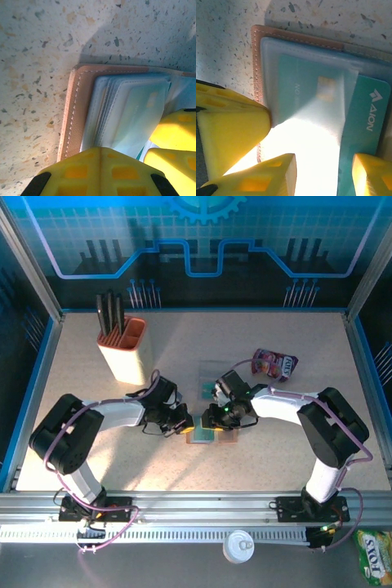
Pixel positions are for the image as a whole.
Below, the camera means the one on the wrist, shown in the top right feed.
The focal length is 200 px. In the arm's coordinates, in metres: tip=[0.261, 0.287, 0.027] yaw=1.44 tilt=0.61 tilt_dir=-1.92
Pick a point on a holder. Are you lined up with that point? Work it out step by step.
Holder: pixel (255, 66)
Where the gripper would land if it went straight down: (339, 149)
Error right in the picture ~ -0.063 m
Error up in the picture ~ 0.035 m
Picture right, in the arm's axes = (cos(yaw), sin(yaw)) = (cos(1.44), sin(1.44)) = (0.130, 0.991)
Picture up, in the arm's axes = (-sin(yaw), cos(yaw)) = (-0.991, 0.130)
Move = error right * picture right + error up * picture up = -0.063 * (0.130, 0.991) + 0.035 * (-0.991, 0.130) = (-0.043, -0.058) m
New position = tip + move = (0.261, 0.287) + (-0.043, -0.058) = (0.218, 0.229) m
Distance to move = sqrt((-0.043)**2 + (-0.058)**2) = 0.072 m
Lined up (within 0.02 m)? 0.072 >= 0.02, so no
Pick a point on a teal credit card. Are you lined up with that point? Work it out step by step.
Teal credit card: pixel (368, 113)
Where the gripper would land if it went straight down: (339, 149)
Error right in the picture ~ 0.014 m
Error up in the picture ~ 0.024 m
Picture right, in the arm's axes = (cos(yaw), sin(yaw)) = (cos(1.44), sin(1.44)) = (0.130, 0.991)
Picture up, in the arm's axes = (-sin(yaw), cos(yaw)) = (-0.991, 0.130)
Move = error right * picture right + error up * picture up = 0.014 * (0.130, 0.991) + 0.024 * (-0.991, 0.130) = (-0.022, 0.017) m
New position = tip + move = (0.261, 0.287) + (-0.022, 0.017) = (0.239, 0.304) m
Distance to move = sqrt((-0.022)**2 + 0.017**2) = 0.028 m
Lined up (within 0.02 m)? 0.028 >= 0.02, so no
